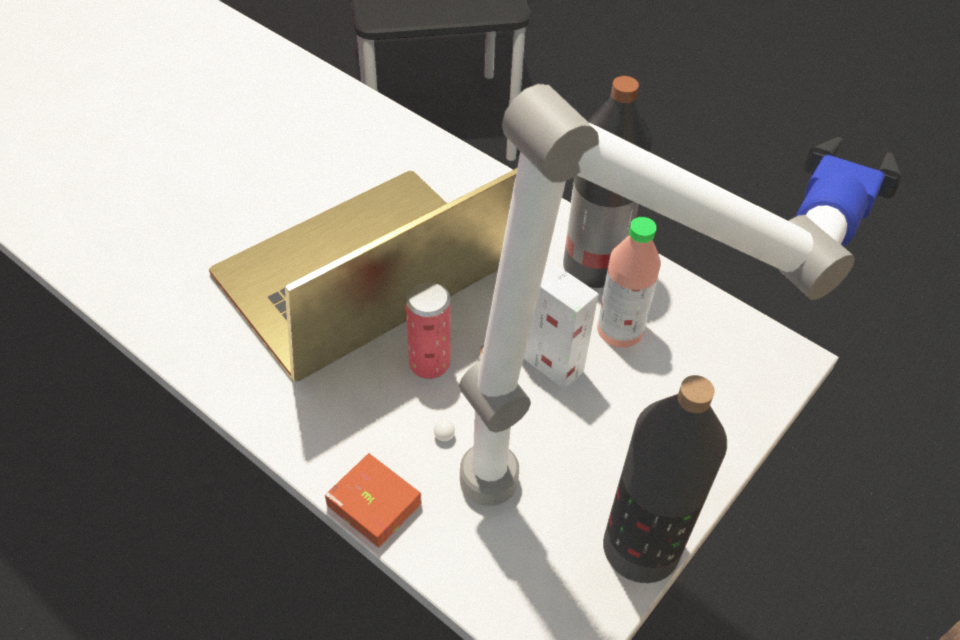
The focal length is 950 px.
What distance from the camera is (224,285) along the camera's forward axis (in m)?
1.292

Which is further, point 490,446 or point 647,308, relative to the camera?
point 647,308

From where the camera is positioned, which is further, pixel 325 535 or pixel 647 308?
pixel 325 535

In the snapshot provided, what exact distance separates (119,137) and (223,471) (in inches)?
32.76

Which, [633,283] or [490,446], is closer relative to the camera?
[490,446]

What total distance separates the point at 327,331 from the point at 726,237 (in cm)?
52.6

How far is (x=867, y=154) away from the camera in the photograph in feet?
9.087

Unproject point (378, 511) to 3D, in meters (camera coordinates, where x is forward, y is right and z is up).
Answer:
(1.069, -0.114, -0.214)

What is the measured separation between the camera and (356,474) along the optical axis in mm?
1098

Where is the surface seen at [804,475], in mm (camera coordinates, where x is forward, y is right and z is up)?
(2090, 710, -340)

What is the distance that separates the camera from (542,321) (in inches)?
45.57

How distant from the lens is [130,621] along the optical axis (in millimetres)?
1845

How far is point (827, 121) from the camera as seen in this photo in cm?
286.0

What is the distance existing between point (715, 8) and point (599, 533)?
2.580 m

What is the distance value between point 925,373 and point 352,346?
5.294 feet

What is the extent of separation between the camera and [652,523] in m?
0.948

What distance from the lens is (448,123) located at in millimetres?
2807
